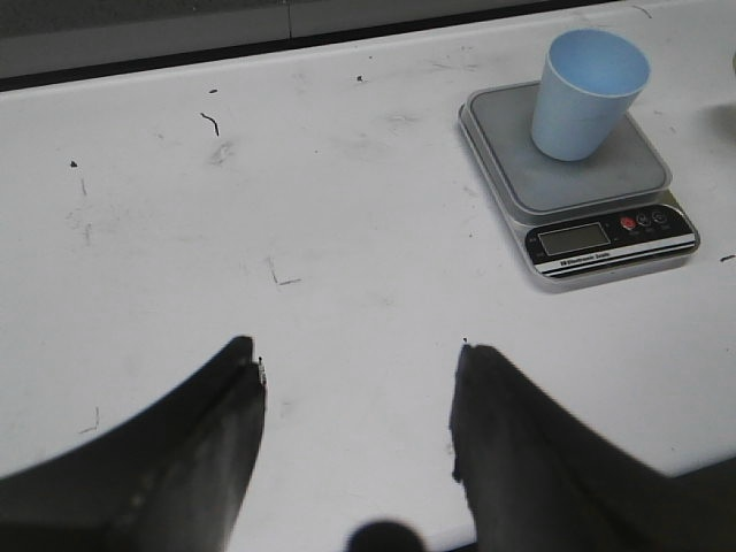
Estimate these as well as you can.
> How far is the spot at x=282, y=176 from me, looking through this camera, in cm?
50 cm
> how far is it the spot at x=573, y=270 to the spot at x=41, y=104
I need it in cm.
51 cm
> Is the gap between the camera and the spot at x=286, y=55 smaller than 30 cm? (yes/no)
no
